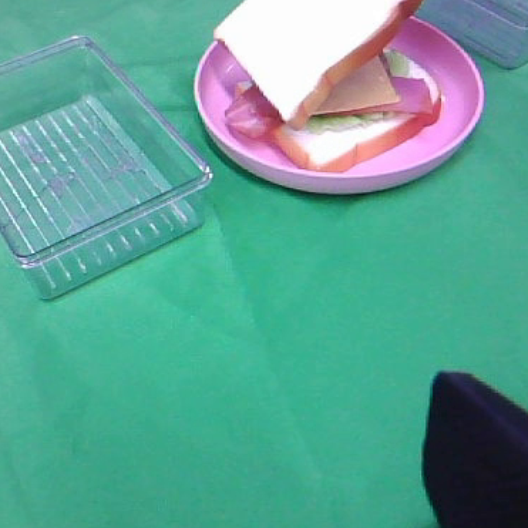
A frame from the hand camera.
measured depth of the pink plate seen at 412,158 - 50.0 cm.
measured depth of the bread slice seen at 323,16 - 45.3 cm.
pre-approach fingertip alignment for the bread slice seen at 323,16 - Right 8.5 cm and up 4.6 cm.
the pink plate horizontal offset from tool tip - Right 15.7 cm.
